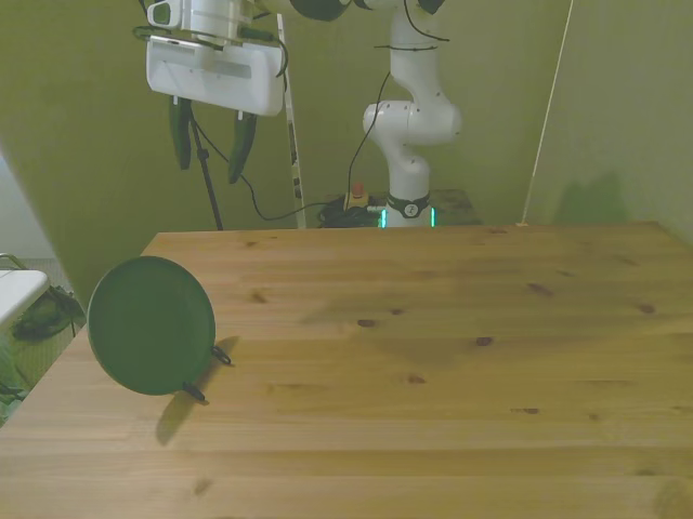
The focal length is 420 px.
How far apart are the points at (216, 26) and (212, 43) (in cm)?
2.3
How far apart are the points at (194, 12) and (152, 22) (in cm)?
8.0
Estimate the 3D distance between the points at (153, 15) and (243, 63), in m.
0.133
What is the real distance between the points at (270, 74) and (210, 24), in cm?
8.7
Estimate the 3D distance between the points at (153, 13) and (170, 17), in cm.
3.1
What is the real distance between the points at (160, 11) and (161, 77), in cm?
7.9
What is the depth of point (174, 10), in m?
0.510
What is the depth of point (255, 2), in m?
0.578
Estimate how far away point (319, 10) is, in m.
0.535
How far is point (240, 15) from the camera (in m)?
0.511
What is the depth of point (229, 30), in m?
0.508
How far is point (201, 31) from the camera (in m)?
0.502
